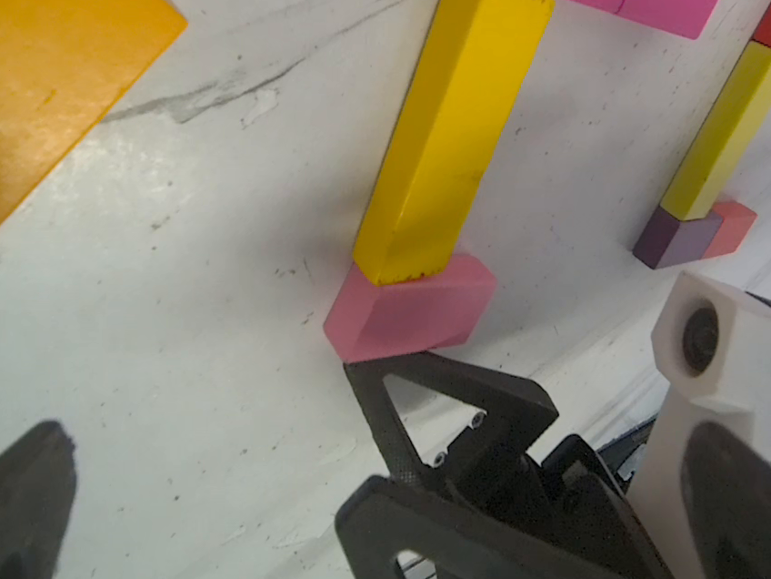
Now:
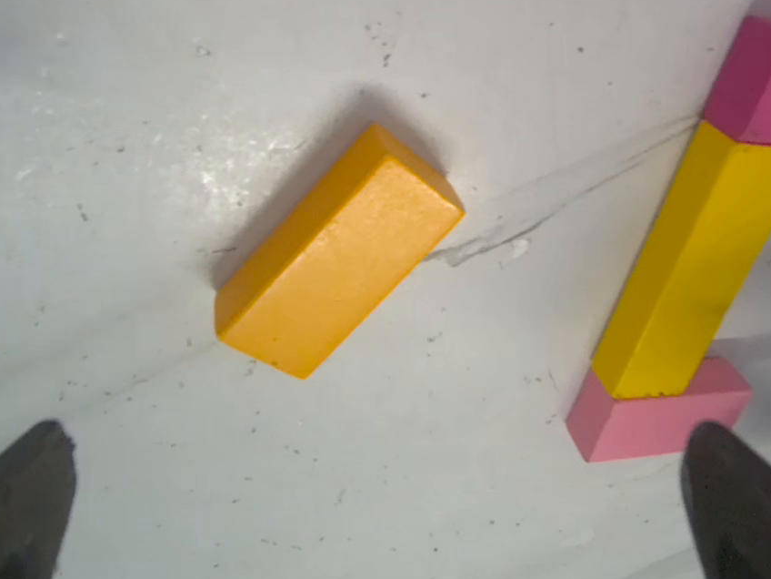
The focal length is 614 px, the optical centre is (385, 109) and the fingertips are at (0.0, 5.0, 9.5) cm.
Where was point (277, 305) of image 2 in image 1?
out of view
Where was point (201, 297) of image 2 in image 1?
out of view
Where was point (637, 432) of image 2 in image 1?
[397, 322]
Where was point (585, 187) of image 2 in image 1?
[339, 26]
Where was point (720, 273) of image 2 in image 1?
[474, 136]
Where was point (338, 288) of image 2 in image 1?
out of view
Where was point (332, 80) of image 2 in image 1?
out of view
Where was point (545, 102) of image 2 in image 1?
out of view
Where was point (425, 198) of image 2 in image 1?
out of view
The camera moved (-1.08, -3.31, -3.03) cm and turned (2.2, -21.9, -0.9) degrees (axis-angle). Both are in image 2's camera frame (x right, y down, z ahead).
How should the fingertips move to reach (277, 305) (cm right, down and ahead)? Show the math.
In image 1: out of view, so can't triangulate
Depth by eye ≈ 14.3 cm
Right of the camera ≈ -2.5 cm
Down from the camera ≈ 4.3 cm
Offset = (right, down, depth) - fingertips = (-2.5, 4.3, 14.3) - (0.0, 5.0, 9.5) = (-2.5, -0.7, 4.8) cm
Would closing now pinch that exact spot? no
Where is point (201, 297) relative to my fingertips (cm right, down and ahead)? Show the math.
In image 1: out of view, so can't triangulate
Depth by eye ≈ 15.5 cm
Right of the camera ≈ -4.7 cm
Down from the camera ≈ 4.4 cm
Offset = (right, down, depth) - fingertips = (-4.7, 4.4, 15.5) - (0.0, 5.0, 9.5) = (-4.7, -0.6, 6.0) cm
Would closing now pinch that exact spot? no
